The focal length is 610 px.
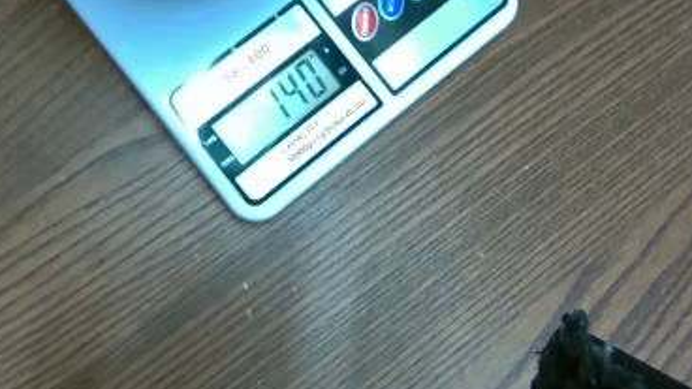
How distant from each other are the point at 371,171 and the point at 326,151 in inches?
1.05

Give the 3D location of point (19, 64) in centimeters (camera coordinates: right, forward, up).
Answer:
(-14.0, 24.2, 5.5)

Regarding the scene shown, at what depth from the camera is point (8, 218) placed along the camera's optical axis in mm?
235

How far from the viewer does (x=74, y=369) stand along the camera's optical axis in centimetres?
23.5

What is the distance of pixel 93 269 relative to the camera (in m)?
0.239

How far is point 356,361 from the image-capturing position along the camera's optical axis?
0.832 feet

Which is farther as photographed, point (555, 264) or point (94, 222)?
point (555, 264)

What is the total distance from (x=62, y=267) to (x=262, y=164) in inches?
3.61

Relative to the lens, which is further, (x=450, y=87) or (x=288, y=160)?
(x=450, y=87)

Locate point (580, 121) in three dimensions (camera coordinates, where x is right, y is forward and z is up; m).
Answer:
(0.101, 0.280, 0.033)

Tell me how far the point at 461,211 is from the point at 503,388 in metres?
0.072

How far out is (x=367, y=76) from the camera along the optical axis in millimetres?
249

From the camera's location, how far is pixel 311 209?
25.6cm

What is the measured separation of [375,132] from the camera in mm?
263

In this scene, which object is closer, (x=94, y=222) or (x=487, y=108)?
(x=94, y=222)

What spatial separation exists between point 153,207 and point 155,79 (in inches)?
2.09

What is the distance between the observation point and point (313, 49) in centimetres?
24.4
